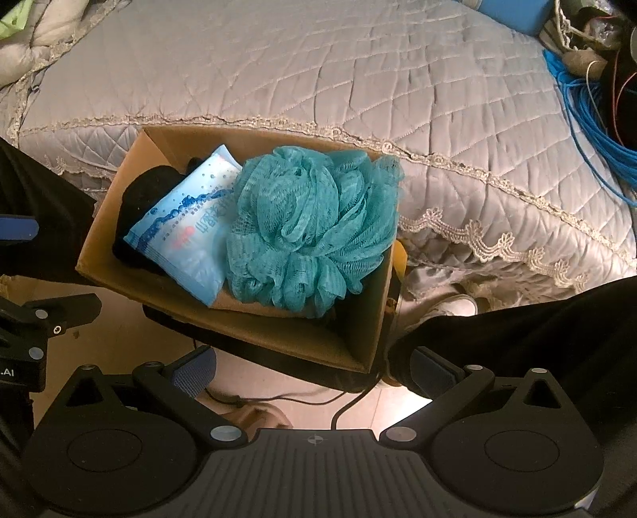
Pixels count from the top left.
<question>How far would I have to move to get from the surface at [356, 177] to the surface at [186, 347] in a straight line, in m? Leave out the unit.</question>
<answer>0.56</answer>
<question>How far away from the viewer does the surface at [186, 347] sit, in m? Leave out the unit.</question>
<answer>0.59</answer>
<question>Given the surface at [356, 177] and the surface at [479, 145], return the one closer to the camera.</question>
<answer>surface at [356, 177]</answer>
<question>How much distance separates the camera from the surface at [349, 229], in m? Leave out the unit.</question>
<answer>0.16</answer>
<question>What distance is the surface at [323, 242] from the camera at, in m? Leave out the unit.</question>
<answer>0.16</answer>
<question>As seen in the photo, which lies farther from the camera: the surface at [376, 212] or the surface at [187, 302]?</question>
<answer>surface at [187, 302]</answer>
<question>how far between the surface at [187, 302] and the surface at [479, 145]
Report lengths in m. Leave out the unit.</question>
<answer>0.34</answer>
